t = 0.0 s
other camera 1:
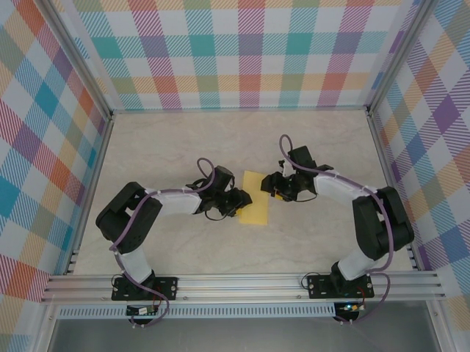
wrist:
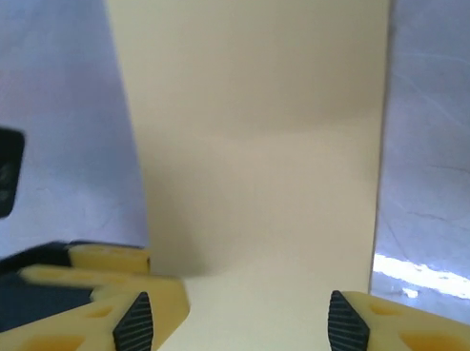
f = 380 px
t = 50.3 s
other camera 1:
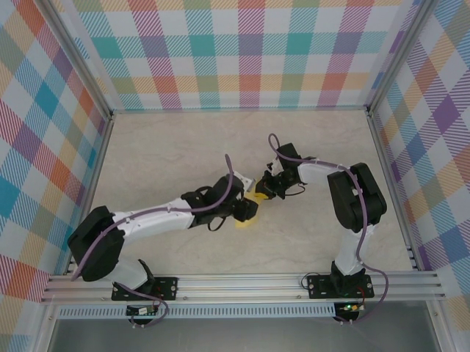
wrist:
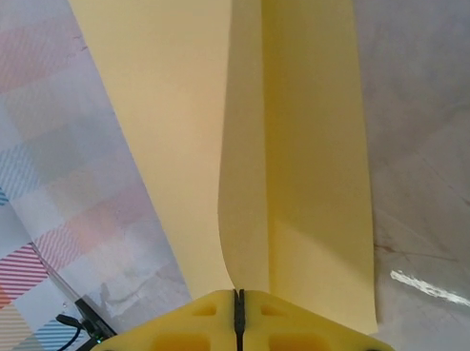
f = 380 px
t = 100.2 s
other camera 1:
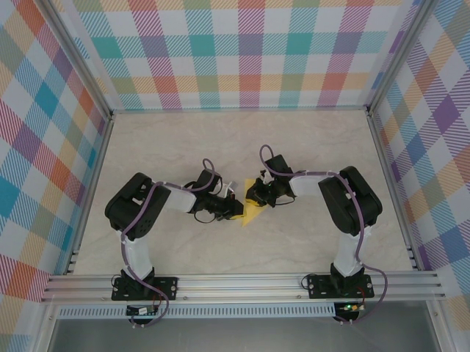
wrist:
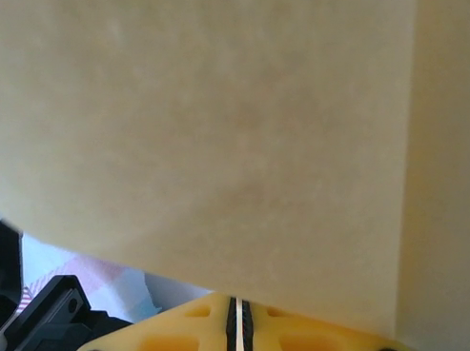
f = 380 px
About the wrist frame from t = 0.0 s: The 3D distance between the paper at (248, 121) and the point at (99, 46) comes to 4.5 in.
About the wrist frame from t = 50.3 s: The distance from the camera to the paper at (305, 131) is 3.3 in.
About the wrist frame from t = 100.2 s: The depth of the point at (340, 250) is 2.6 in.
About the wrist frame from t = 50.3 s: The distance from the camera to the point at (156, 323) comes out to 2.9 in.
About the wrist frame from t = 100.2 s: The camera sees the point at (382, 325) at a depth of 2.7 in.
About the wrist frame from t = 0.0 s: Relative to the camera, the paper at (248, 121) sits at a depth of 6.2 in.
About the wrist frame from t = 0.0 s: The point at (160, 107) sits 7.6 in from the camera.
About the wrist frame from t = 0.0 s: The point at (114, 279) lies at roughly 5.7 in from the camera.
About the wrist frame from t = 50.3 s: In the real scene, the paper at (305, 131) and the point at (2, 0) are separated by 7.1 in, point to point.
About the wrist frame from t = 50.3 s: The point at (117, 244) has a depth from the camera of 9.8 in.
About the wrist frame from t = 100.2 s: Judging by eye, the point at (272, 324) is 2.8 in from the camera.
